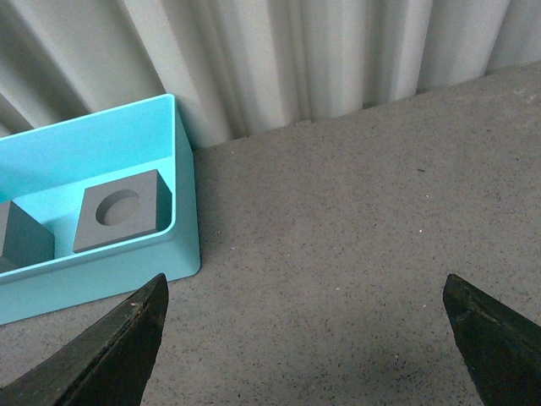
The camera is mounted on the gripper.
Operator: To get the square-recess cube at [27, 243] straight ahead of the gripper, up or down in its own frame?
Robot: It's down in the gripper's frame.
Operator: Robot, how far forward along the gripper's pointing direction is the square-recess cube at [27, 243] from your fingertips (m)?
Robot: Approximately 0.248 m.
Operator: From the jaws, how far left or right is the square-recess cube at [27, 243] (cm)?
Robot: About 30.2 cm to the left, I think.
